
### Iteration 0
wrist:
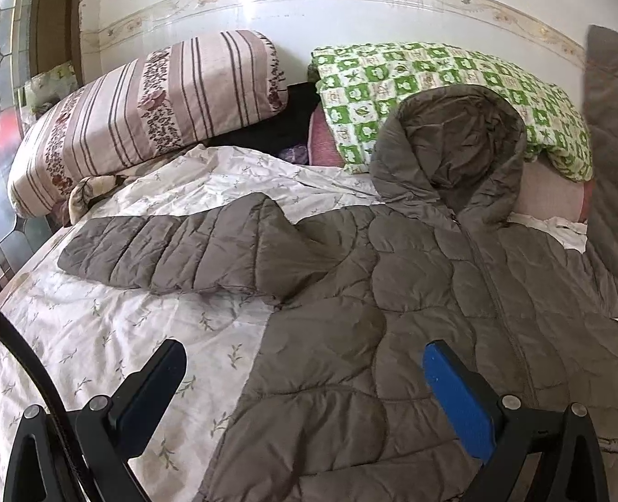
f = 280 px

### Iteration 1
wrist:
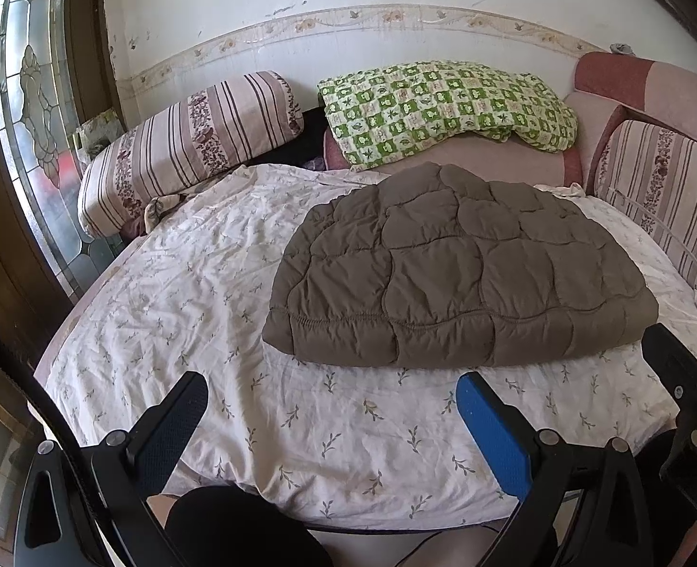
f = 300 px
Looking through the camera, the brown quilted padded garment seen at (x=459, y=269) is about 28 cm away.
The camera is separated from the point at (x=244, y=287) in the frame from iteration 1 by 43 cm.
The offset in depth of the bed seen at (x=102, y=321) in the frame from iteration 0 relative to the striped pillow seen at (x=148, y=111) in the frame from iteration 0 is -19 cm.
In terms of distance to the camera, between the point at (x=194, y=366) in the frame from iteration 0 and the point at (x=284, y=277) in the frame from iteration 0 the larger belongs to the point at (x=284, y=277) in the frame from iteration 0.
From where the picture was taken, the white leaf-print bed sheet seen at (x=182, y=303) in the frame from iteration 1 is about 41 cm away.
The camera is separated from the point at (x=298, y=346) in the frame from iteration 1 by 28 cm.
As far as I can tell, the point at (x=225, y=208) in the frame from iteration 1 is 69 cm from the camera.
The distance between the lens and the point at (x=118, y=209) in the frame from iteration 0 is 45 cm.
